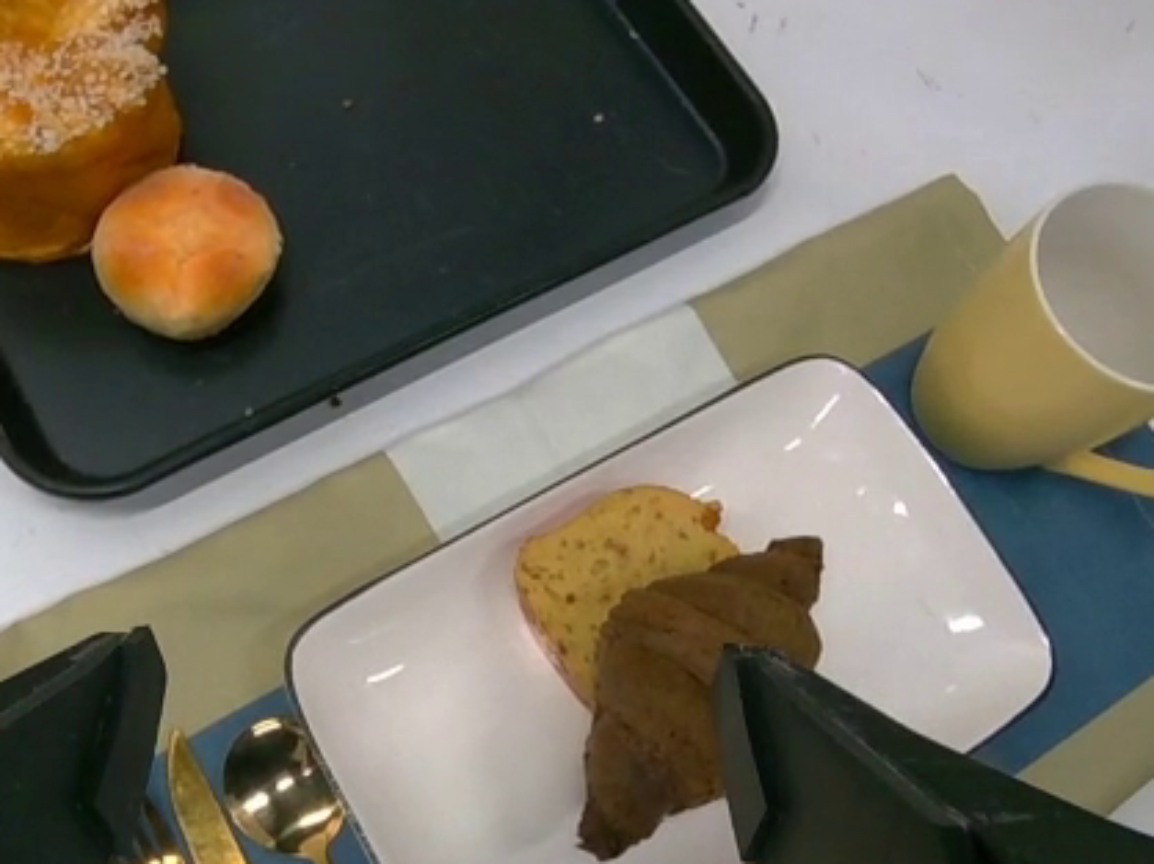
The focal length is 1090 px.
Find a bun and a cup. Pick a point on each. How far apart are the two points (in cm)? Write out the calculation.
Bun: at (189, 244), depth ≈ 38.3 cm
Cup: at (1102, 327), depth ≈ 40.4 cm
Gap in the image plane ≈ 33.8 cm
Depth gap = 40.4 − 38.3 = 2.1 cm
Straight-line distance = √(gap in the image plane² + depth gap²) = √(33.8² + 2.1²) = 33.9 cm
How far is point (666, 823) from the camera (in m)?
0.364
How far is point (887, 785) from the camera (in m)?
0.096
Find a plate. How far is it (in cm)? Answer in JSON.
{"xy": [448, 727], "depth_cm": 36.5}
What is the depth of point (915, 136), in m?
0.494
